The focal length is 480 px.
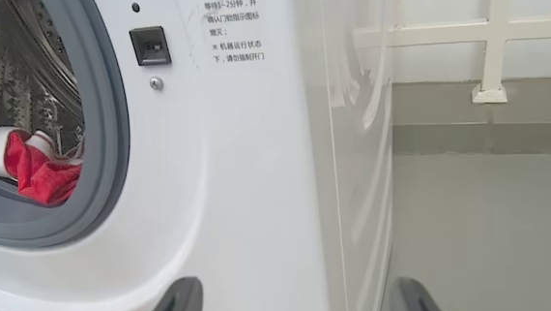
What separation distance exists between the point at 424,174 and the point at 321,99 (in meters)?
0.727

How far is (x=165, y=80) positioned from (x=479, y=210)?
0.691 m

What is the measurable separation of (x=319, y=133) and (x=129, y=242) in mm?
192

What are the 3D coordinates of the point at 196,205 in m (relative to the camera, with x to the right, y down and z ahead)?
(-0.053, 0.035, 0.316)

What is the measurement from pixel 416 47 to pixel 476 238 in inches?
19.96

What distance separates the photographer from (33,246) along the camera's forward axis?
416mm

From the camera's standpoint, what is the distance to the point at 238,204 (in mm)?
300

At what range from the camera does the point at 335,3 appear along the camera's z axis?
1.000 feet

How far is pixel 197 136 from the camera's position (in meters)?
0.299

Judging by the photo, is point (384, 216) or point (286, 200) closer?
point (286, 200)

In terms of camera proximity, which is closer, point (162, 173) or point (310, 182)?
point (310, 182)

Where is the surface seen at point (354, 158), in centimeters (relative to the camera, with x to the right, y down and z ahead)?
(6.2, 0.4, 37.6)

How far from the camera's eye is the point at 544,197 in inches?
32.44

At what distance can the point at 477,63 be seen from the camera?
1069 mm

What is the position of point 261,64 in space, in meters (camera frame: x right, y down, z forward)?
(-0.007, -0.045, 0.250)

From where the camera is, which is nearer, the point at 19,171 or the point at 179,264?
the point at 179,264

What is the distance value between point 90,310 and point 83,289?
0.069 ft

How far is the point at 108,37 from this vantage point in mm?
294

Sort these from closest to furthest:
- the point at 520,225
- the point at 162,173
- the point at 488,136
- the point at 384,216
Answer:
the point at 162,173 < the point at 384,216 < the point at 520,225 < the point at 488,136

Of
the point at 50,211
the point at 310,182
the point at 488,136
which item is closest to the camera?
the point at 310,182

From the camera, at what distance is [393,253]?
0.749 metres

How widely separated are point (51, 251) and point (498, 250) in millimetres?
634

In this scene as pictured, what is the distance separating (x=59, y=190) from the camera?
45.1cm
